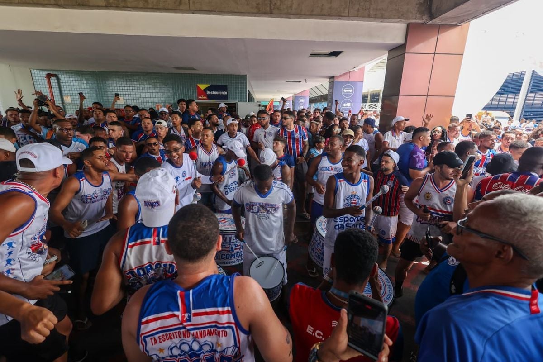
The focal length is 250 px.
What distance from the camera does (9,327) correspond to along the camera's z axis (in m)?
1.96

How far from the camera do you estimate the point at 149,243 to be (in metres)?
1.91

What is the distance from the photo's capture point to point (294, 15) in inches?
271

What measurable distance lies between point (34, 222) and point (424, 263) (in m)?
5.31

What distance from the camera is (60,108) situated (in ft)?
36.0

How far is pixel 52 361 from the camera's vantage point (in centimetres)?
218

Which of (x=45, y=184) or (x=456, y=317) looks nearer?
(x=456, y=317)

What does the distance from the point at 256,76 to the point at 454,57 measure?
10660 millimetres

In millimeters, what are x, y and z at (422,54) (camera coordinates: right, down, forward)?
(4443, -3699, 7402)

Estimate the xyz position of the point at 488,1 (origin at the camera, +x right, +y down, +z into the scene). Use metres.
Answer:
(4.75, -3.92, 5.50)

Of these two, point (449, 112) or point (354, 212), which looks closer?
point (354, 212)

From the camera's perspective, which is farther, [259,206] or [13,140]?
[13,140]

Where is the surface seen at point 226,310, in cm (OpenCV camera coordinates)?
(-24, 68, 132)

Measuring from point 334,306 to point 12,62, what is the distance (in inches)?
646

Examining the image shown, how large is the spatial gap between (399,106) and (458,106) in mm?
2764

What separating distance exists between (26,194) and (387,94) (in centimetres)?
931

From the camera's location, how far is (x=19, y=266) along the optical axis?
6.68ft

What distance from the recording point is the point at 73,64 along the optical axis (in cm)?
1150

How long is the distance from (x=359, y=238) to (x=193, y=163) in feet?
12.1

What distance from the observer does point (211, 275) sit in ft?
4.65

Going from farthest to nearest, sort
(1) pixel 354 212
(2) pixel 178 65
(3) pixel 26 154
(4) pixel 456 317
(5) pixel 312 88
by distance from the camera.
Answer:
1. (5) pixel 312 88
2. (2) pixel 178 65
3. (1) pixel 354 212
4. (3) pixel 26 154
5. (4) pixel 456 317

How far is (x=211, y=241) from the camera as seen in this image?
1.42m

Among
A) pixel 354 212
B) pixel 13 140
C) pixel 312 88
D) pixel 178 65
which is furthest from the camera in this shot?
pixel 312 88
